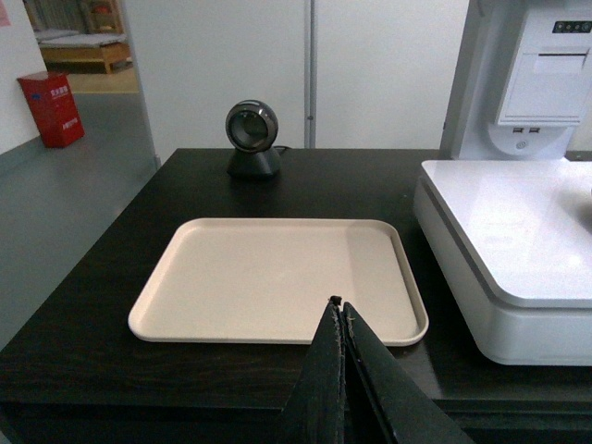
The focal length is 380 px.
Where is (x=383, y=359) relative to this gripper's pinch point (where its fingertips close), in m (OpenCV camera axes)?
(0.007, 0.004, -0.024)

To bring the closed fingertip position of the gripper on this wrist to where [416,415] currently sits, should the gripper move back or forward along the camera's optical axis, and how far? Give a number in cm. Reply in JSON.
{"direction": "back", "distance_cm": 3.7}

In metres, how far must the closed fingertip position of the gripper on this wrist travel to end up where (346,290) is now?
0.327

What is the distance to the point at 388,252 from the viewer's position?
48.2 cm

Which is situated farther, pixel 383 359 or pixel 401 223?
pixel 401 223

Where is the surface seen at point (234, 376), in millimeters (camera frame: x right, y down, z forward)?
(-65, 133, 333)

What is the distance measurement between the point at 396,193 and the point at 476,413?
1.258 feet

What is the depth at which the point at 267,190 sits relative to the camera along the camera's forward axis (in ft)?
2.106

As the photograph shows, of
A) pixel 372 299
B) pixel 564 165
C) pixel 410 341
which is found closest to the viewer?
pixel 410 341

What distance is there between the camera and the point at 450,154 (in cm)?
62.6

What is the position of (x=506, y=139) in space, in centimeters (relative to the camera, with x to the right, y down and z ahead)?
(30.5, -13.9, 56.6)

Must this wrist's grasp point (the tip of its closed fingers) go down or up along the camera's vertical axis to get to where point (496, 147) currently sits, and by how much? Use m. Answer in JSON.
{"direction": "up", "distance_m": 0.151}

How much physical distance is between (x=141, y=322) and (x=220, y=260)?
0.409 ft

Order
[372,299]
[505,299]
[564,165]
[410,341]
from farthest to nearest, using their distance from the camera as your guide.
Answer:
[564,165] → [372,299] → [410,341] → [505,299]

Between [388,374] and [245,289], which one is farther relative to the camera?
[245,289]

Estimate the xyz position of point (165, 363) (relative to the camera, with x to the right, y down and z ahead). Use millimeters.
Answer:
(-132, 125, 344)

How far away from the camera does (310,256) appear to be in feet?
1.568

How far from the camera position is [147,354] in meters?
0.352

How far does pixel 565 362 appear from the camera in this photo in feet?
1.038

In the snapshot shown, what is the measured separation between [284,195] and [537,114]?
0.393m

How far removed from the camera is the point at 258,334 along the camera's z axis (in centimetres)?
37.1

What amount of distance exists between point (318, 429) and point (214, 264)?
0.424m

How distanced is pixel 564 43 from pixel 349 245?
381 millimetres

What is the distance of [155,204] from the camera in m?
0.604

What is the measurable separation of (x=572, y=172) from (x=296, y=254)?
38.1 cm

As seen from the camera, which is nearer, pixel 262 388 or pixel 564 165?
pixel 262 388

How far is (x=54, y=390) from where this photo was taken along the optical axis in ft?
1.059
